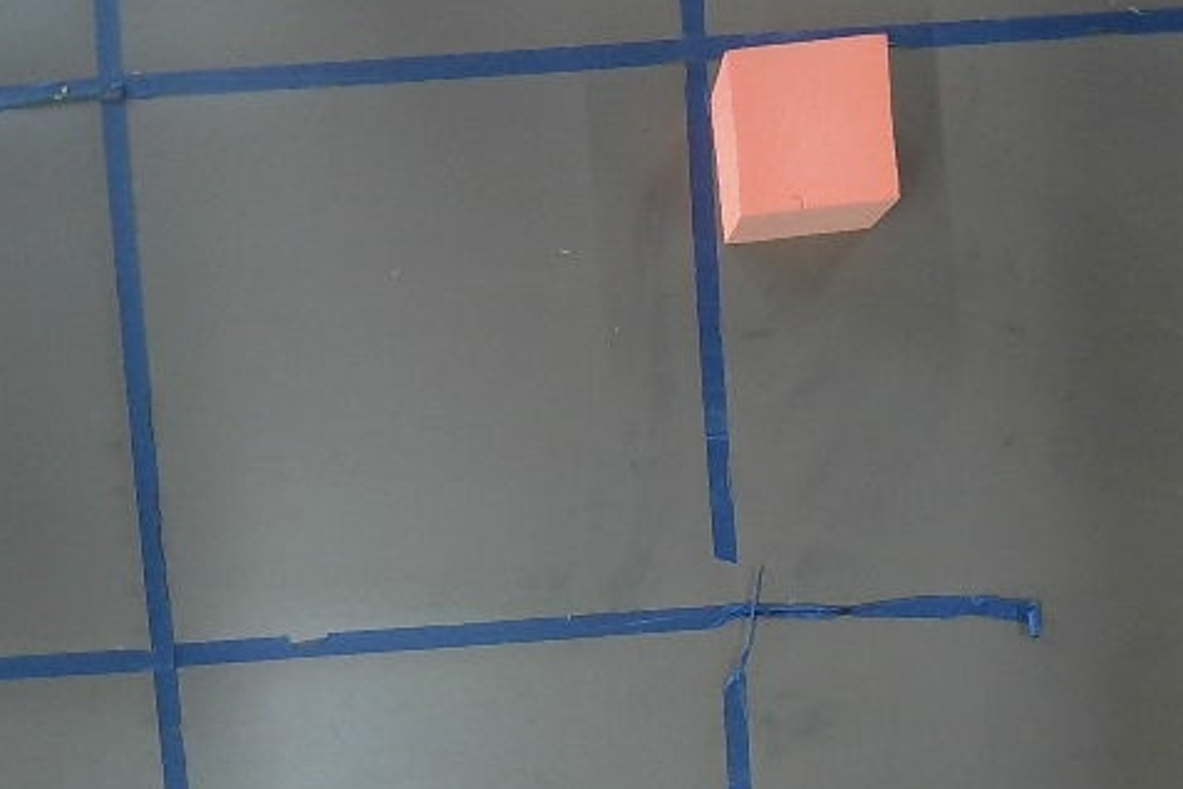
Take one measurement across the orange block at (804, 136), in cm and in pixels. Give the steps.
Physical size: about 7.0 cm
Opposite edges: (796, 43), (813, 234)
Apparent size = sqrt((813 - 796)^2 + (234 - 43)^2) = 192 px
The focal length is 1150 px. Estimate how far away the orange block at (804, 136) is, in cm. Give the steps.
Distance from the camera = focal length * physical size / apparent size = 1150 * 7.0 / 192 = 41.9 cm
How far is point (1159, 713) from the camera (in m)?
0.51
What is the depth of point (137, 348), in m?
0.49
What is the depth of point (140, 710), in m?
0.50
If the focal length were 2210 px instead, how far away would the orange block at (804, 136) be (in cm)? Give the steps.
Distance from the camera = focal length * physical size / apparent size = 2210 * 7.0 / 192 = 80.6 cm
